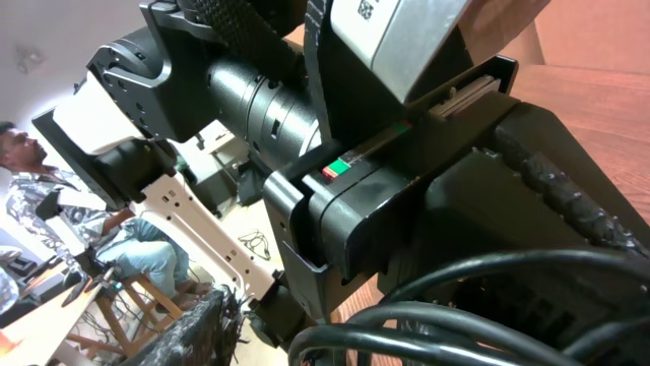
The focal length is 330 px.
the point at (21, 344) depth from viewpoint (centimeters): 137.7
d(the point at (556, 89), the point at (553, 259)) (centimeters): 89.6
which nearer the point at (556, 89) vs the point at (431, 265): point at (431, 265)
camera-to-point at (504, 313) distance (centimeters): 8.8
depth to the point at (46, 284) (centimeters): 179.8
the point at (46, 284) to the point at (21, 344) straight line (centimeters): 50.8
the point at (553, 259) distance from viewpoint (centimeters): 6.8
